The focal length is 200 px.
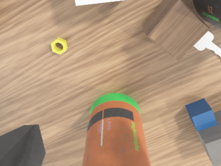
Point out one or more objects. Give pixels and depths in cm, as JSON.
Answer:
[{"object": "nut", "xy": [56, 49], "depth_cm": 19.5}, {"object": "block", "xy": [201, 114], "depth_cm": 20.9}, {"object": "key", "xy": [211, 46], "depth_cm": 19.3}, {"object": "cube", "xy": [175, 27], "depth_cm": 15.3}]

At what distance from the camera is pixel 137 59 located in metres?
0.204

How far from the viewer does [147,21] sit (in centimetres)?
18.1

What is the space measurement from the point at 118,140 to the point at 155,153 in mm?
128

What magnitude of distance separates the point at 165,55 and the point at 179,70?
2.4 centimetres

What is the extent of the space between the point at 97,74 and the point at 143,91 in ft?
0.175

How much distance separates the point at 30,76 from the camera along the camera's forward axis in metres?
0.214

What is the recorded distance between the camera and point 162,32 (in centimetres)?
15.5

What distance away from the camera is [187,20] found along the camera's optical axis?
0.151 m

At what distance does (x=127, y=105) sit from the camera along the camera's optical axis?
0.206 meters

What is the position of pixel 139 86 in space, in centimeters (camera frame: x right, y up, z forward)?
(3.2, -0.4, 21.8)

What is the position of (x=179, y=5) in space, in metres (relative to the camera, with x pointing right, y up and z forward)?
(0.050, 0.057, 0.146)

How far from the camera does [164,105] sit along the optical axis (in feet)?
0.755

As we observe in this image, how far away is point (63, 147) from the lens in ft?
0.857
